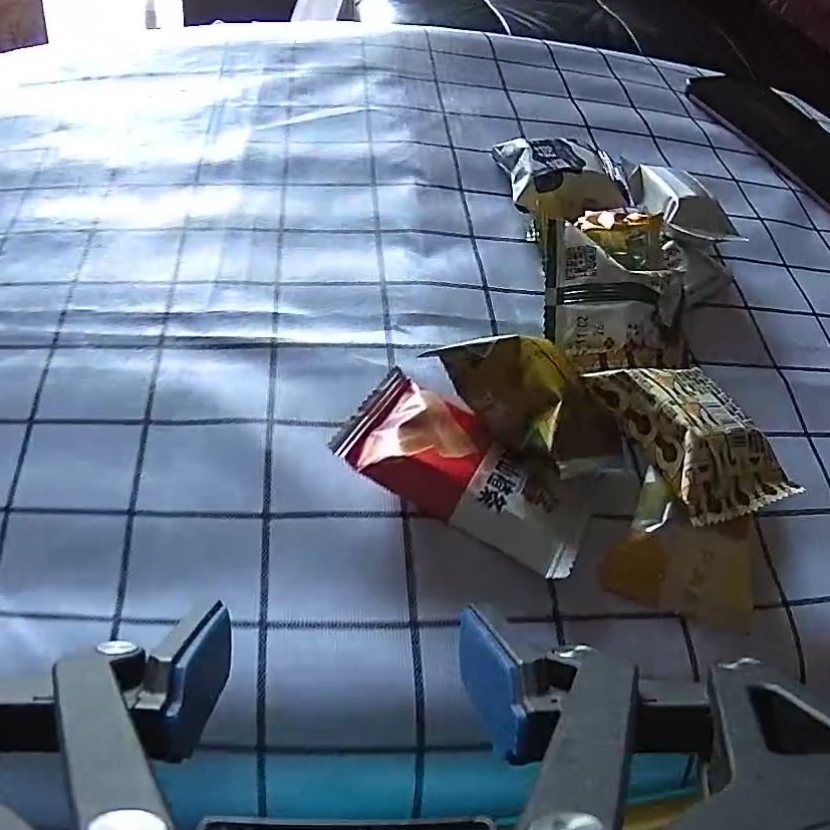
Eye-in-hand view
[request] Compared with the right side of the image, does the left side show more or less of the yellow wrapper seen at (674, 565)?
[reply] Less
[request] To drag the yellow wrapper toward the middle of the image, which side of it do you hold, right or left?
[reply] Left
